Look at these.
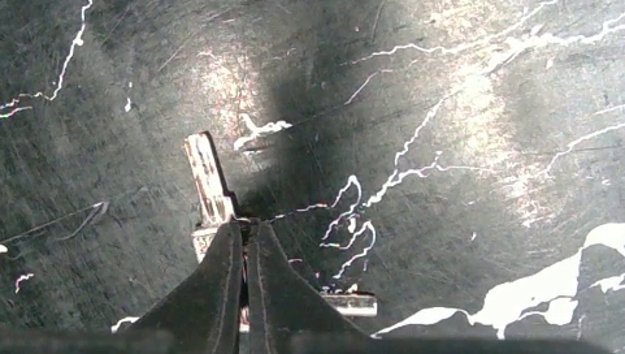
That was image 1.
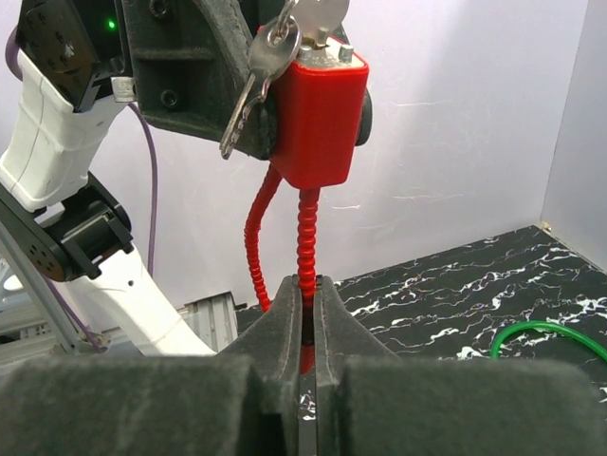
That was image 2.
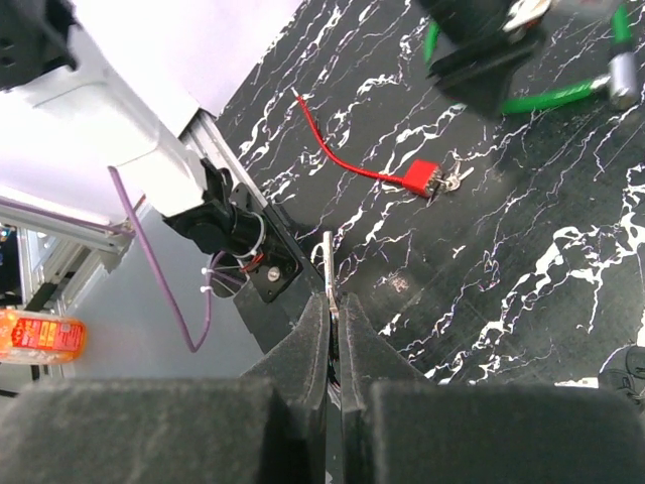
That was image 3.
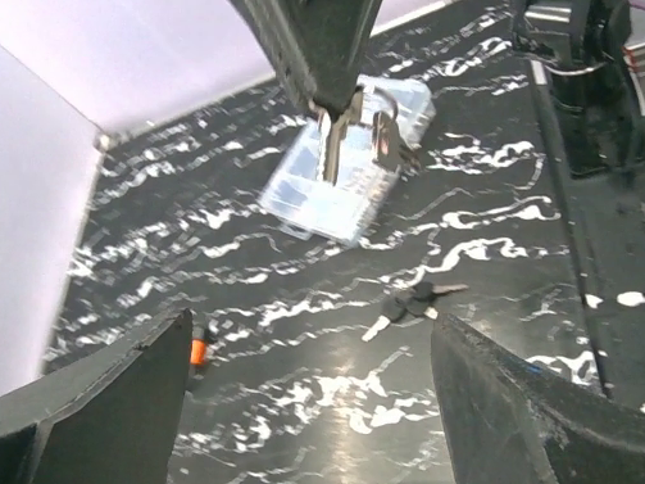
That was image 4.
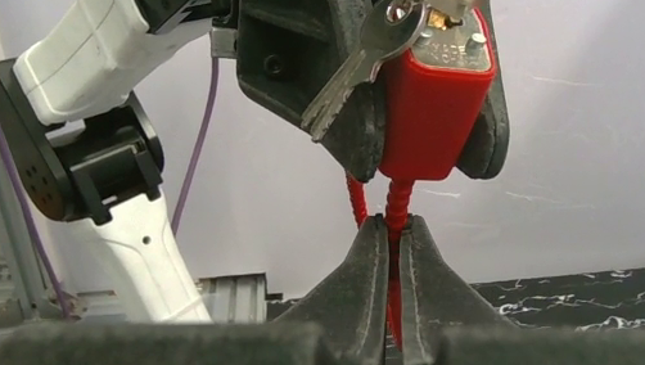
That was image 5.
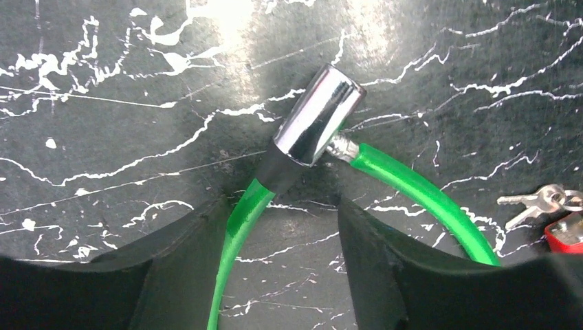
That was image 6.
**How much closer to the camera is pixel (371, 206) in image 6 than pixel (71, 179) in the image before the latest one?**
286 mm

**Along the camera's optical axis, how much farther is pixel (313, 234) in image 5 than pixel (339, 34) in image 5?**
approximately 724 mm

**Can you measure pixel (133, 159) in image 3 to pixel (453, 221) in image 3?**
approximately 314 mm

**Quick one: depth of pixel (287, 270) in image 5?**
approximately 875 mm

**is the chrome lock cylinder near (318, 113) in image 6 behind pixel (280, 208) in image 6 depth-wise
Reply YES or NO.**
NO

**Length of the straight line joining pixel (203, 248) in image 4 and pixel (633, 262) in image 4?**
approximately 500 mm

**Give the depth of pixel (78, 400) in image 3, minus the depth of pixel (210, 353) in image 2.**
-477 mm

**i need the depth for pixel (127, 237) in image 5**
approximately 471 mm

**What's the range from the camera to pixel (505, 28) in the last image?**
approximately 128 mm

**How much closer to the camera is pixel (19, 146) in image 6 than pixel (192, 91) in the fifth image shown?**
574 mm

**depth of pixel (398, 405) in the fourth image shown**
approximately 505 mm

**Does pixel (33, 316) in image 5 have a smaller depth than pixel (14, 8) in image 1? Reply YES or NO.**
NO

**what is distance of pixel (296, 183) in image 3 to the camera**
approximately 595 mm

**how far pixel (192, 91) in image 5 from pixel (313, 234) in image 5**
approximately 272 mm

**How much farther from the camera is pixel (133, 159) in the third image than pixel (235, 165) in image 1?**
263 mm

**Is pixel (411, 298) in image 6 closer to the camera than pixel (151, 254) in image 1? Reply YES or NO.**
YES

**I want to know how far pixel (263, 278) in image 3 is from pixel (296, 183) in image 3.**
approximately 135 mm

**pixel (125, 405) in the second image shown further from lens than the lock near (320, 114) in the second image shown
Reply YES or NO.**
NO

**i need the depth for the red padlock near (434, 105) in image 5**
approximately 101 mm

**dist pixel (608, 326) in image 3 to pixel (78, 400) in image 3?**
approximately 387 mm

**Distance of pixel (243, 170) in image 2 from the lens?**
approximately 725 mm

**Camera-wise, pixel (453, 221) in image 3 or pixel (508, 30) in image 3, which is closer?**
pixel (508, 30) in image 3

